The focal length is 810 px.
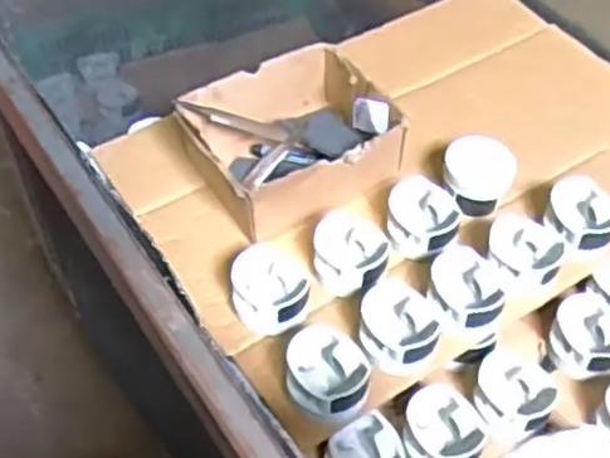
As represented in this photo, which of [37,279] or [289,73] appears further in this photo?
[37,279]

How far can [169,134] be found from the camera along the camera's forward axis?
0.98m

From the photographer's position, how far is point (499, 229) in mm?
837

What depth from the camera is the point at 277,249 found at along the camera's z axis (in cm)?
85.7

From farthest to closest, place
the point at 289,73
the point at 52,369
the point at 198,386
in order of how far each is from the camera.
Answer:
the point at 52,369 > the point at 289,73 > the point at 198,386

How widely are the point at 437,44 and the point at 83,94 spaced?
686mm

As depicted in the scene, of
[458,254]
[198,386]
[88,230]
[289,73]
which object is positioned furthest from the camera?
[289,73]

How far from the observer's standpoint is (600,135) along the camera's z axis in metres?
0.97

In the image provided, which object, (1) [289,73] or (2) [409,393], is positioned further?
(1) [289,73]

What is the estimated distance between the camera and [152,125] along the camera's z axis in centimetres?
99.0

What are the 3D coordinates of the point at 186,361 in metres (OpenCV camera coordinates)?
(-0.066, 0.075, 0.458)

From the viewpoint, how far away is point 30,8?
841 millimetres

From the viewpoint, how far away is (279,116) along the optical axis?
97.1 centimetres

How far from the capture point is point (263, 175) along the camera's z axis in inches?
35.33

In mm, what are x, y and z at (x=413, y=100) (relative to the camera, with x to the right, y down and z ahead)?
(135, -161, 1013)

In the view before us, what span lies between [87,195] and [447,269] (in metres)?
0.40

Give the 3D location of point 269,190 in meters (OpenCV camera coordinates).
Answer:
(-0.036, -0.039, 0.830)

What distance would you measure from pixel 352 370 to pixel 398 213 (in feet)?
0.62

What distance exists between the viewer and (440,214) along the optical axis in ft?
2.83

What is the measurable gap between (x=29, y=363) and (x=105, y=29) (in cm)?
53.8

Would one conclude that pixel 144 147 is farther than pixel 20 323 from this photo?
No

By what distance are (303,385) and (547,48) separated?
59.7 cm

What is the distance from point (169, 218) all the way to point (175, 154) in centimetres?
9.9
